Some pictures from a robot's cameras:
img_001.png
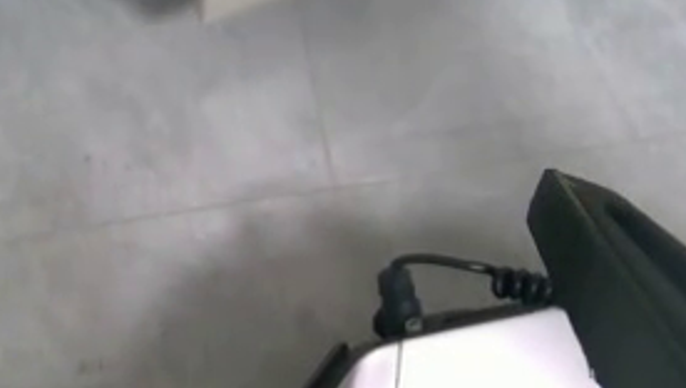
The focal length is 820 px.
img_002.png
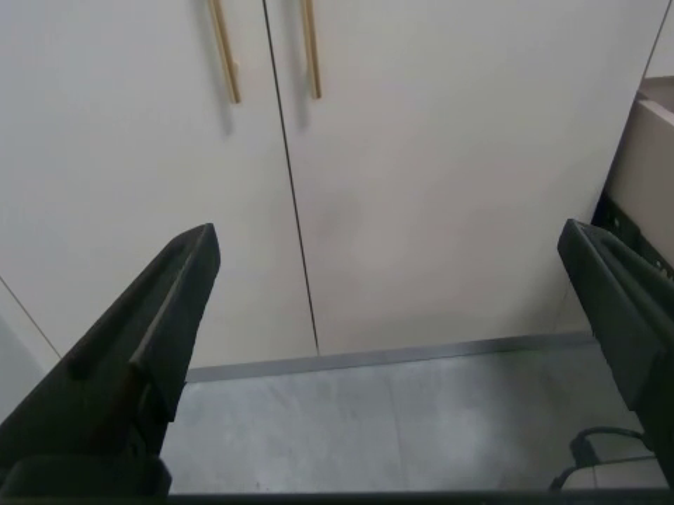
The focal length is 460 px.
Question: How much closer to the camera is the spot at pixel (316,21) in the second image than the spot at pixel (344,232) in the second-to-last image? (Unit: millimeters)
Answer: 363mm

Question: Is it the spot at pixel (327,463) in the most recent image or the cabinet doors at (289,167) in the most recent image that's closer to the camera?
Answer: the cabinet doors at (289,167) in the most recent image

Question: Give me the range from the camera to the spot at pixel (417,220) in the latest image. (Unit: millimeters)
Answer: 599mm

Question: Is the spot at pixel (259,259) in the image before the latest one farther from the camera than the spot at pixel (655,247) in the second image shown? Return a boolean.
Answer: true

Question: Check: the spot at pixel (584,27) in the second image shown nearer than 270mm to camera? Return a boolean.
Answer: false

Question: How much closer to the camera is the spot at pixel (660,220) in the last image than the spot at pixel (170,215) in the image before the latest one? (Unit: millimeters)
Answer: 262mm

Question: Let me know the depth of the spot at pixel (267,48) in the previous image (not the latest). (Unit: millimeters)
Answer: 821mm

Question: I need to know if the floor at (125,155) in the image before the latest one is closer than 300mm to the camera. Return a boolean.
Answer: false

